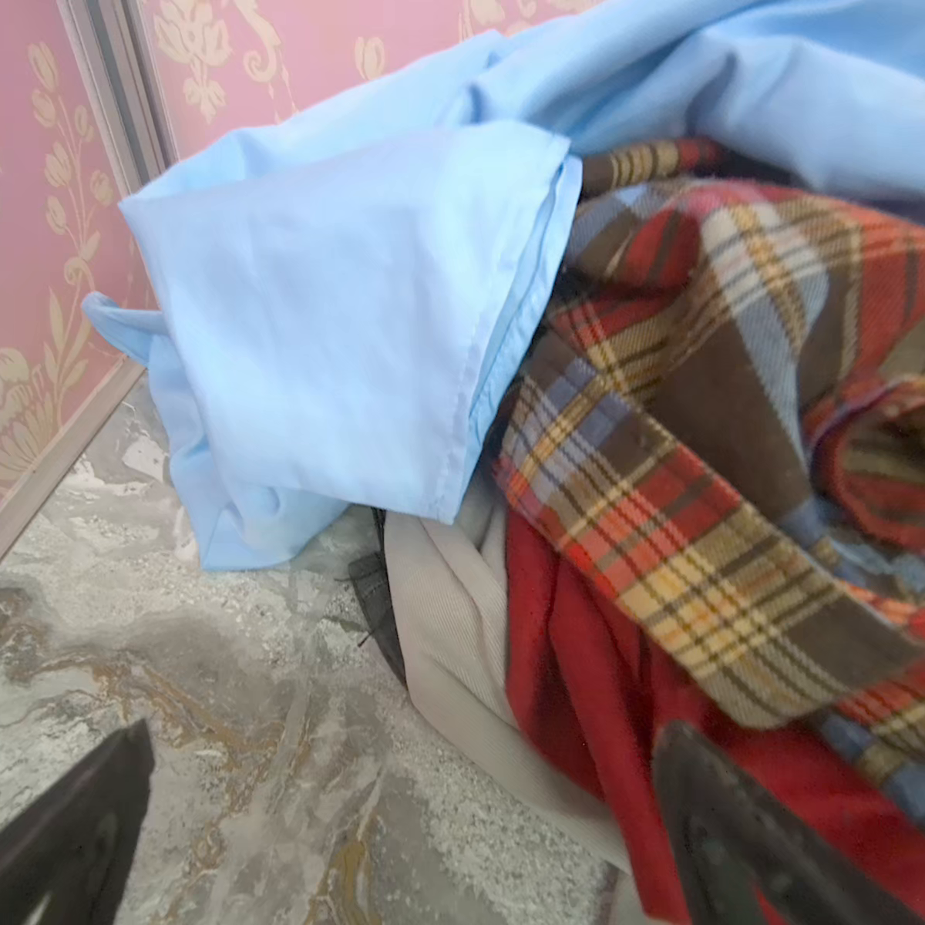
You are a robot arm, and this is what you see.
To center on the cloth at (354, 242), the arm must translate left.
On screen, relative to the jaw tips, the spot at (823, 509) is higher.
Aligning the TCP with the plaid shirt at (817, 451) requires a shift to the right.
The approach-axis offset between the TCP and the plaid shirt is 3.8 cm.
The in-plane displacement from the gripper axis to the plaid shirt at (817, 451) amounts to 9.1 cm to the right and 3.8 cm up.
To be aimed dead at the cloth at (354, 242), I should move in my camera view up.
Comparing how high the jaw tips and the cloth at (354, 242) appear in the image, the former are lower.
